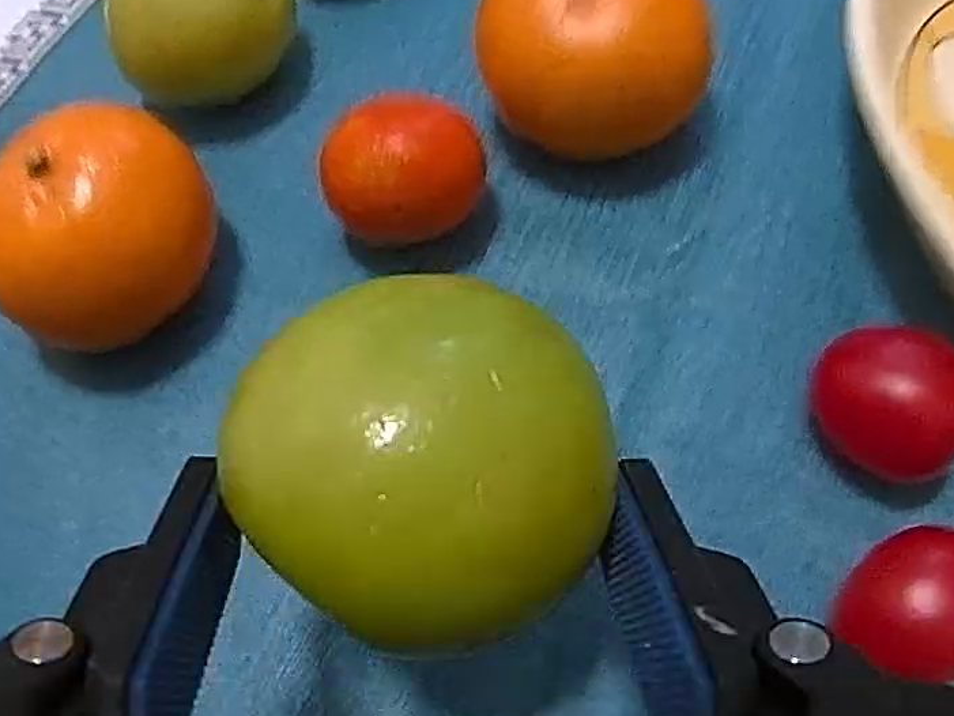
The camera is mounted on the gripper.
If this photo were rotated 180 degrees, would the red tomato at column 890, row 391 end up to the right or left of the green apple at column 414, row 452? Left.
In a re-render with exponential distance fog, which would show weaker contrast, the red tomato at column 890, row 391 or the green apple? The red tomato.
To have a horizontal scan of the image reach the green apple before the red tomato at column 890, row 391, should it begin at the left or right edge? Left.
